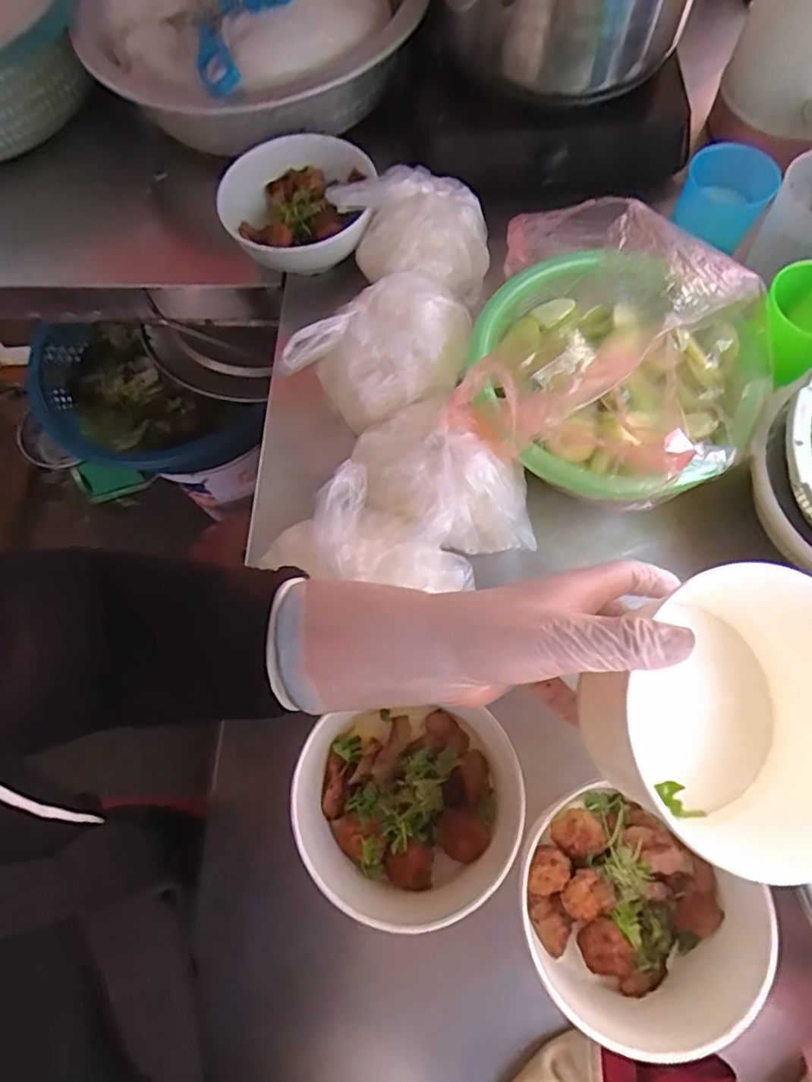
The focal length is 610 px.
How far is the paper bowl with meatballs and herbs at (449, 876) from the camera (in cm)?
40.1
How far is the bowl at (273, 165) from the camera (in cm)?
58.4
